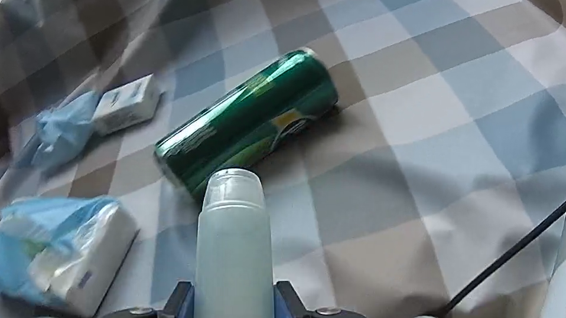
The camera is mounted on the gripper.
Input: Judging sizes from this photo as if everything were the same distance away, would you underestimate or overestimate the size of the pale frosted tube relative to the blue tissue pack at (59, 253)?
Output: overestimate
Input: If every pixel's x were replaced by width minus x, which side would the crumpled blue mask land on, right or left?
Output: right
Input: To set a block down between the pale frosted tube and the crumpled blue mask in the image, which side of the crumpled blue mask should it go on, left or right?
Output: right
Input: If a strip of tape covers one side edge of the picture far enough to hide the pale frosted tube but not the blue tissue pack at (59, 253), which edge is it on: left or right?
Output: right
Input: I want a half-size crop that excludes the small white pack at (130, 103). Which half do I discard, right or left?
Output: left
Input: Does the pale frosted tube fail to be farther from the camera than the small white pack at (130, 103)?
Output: yes
